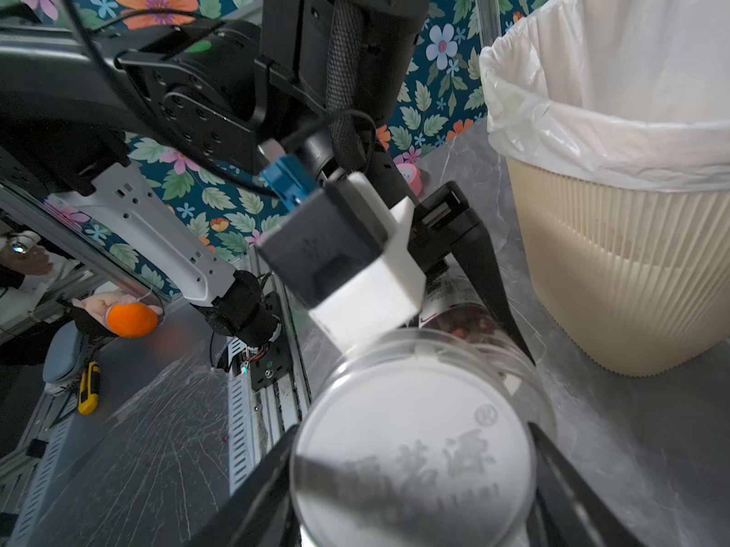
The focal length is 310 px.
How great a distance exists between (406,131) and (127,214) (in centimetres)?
64.0

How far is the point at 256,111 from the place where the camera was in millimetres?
178

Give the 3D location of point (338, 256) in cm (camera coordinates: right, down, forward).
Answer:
(-0.7, -0.5, 9.3)

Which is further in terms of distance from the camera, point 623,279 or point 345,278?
point 623,279

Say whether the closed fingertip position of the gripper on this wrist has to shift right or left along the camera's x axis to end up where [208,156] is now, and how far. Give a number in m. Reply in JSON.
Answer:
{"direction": "left", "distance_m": 0.107}

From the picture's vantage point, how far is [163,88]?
0.188 metres

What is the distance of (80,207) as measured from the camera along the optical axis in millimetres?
370

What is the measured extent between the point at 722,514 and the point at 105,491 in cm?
79.8

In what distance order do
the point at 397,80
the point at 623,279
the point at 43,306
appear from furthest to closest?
the point at 43,306 → the point at 623,279 → the point at 397,80

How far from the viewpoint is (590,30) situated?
0.272 m

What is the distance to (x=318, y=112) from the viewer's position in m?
0.157

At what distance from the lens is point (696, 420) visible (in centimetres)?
27.2

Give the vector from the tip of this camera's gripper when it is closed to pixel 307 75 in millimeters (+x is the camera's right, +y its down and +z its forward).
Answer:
(-39, -137, 53)

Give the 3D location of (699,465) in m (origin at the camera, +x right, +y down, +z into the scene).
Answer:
(0.315, 0.170, 0.253)

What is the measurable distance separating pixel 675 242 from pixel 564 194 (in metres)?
0.073

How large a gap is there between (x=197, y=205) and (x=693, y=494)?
919 millimetres

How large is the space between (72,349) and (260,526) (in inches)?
37.86

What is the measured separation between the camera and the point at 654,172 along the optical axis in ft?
0.459

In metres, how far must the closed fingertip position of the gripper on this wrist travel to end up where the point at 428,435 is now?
0.025

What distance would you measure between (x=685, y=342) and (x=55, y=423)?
1077 mm

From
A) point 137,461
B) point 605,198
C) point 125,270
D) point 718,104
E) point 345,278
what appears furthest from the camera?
point 125,270

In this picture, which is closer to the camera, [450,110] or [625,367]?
[625,367]

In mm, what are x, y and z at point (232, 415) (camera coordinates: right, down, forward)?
(-215, 219, 546)

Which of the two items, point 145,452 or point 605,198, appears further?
point 145,452

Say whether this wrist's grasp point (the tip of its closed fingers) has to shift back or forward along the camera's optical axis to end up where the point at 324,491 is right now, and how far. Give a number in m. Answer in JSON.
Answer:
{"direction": "back", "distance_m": 0.017}

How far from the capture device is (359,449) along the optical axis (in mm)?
76

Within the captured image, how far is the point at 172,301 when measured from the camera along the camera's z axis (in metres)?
0.849
